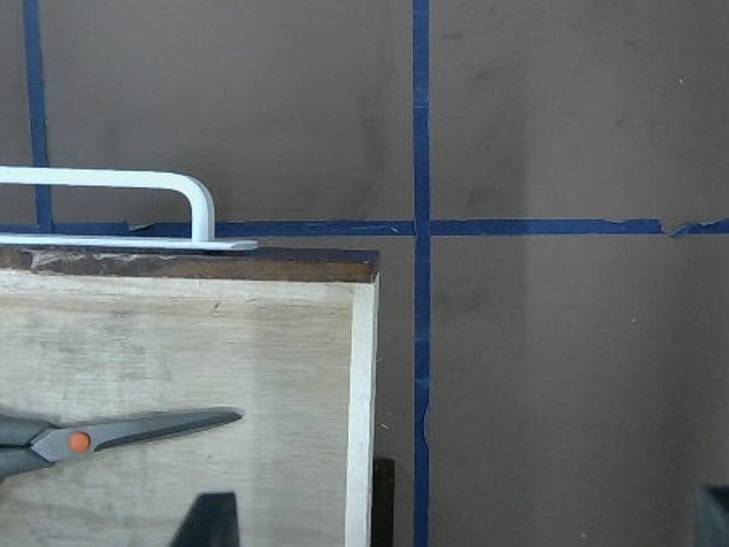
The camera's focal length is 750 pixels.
lateral gap from the fingertips to the blade located at (155, 426): Left: 0.133 m
gripper approach distance the blade located at (155, 426): 0.195 m
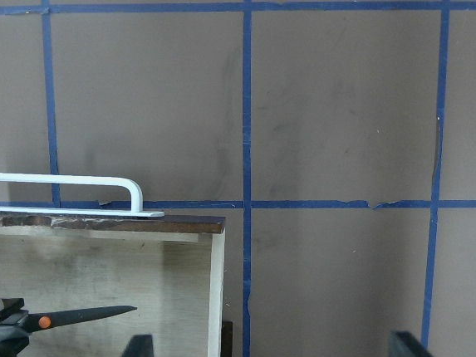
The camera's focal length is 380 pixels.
lateral gap from the fingertips to the blade located at (39, 321): Left: 0.195 m
gripper approach distance the blade located at (39, 321): 0.184 m
